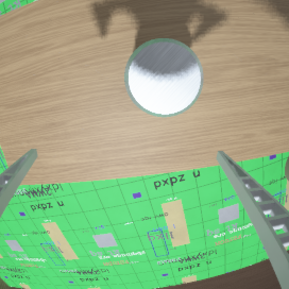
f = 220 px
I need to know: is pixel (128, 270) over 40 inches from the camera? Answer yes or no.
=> no
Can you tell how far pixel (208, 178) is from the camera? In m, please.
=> 0.354 meters
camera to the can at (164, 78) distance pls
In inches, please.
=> 7.3 inches
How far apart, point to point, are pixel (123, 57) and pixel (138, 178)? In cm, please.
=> 19.1 centimeters
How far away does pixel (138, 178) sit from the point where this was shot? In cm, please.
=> 35.3 centimeters
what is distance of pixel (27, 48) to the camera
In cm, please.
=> 27.0 centimeters
